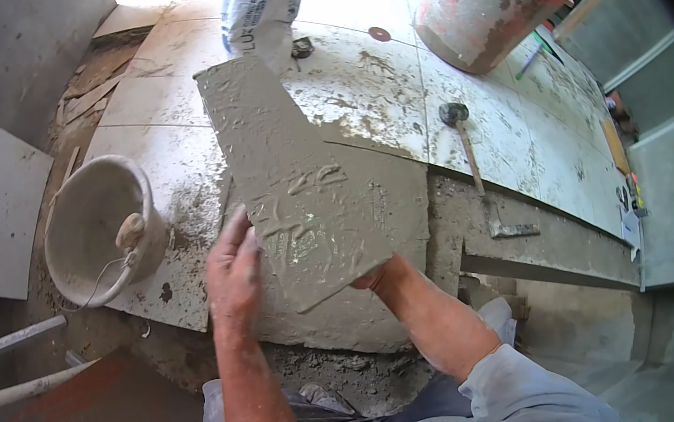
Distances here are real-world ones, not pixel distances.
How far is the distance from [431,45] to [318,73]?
1.540 ft

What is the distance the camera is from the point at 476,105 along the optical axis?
87.8cm

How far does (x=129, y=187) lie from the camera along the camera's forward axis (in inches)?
18.67

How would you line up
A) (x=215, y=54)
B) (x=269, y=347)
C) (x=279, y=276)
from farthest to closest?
1. (x=215, y=54)
2. (x=269, y=347)
3. (x=279, y=276)

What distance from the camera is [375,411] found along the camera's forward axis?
59.6 cm

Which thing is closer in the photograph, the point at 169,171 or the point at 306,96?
the point at 169,171

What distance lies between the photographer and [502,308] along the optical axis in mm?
571

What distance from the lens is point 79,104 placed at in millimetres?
660

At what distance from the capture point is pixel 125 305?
0.496 m

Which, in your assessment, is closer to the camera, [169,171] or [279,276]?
[279,276]

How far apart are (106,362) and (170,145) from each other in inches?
22.91

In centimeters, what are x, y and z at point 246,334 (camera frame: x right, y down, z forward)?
(-9.1, 12.4, 25.2)

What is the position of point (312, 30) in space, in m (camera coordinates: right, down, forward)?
(-0.066, -0.631, 0.822)

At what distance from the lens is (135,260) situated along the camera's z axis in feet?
1.172

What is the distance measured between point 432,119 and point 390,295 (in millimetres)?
656

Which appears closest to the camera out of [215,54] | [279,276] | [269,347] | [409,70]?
[279,276]

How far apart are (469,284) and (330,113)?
82.5cm

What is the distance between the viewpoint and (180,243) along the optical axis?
568 millimetres

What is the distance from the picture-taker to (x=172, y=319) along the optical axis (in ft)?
1.686

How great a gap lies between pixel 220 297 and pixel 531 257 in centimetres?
99.7

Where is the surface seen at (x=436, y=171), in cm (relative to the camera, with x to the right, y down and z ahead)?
(29.0, -12.0, 77.3)

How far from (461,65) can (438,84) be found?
16.5 centimetres

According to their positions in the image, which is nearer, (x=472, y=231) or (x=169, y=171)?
(x=169, y=171)
